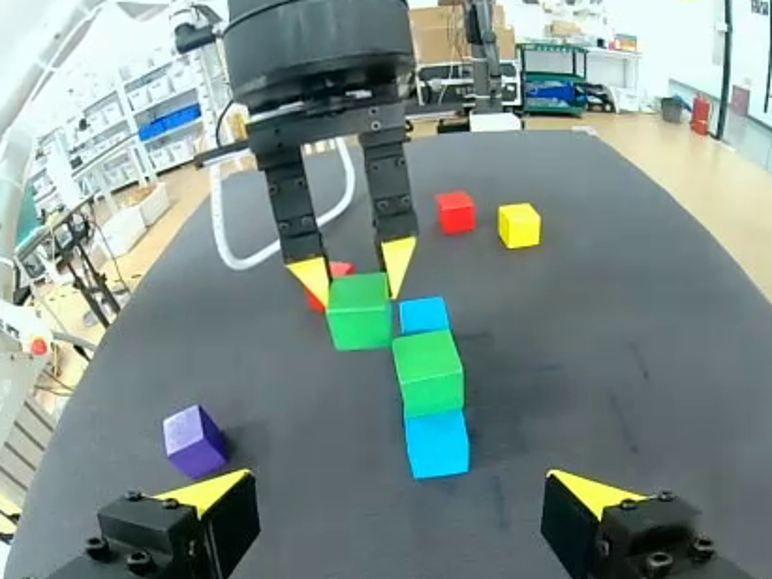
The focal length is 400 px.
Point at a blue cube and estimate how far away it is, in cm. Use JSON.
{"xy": [436, 437], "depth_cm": 19.1}
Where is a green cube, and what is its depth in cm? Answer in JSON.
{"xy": [429, 365], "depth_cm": 18.5}
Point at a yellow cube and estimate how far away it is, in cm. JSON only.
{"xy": [517, 219], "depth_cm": 33.3}
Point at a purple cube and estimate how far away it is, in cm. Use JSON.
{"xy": [196, 446], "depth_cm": 20.2}
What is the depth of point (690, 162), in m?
2.398
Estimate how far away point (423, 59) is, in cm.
297.4
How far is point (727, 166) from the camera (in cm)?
239.1
